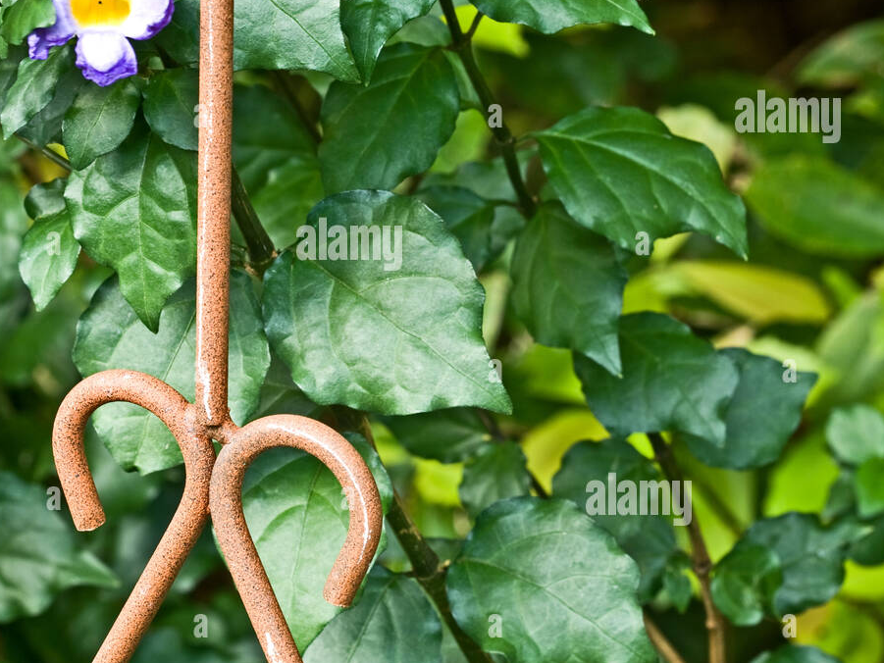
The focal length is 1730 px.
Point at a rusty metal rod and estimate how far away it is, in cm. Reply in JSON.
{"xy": [93, 507], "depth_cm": 44.0}
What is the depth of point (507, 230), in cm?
58.6
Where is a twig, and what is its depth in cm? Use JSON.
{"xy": [697, 564], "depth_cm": 61.5}
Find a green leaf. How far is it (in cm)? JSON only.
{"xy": [380, 309], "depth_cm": 48.0}
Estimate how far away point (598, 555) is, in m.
0.51
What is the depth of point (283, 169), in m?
0.59
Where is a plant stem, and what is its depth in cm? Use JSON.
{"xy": [425, 563], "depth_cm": 53.8}
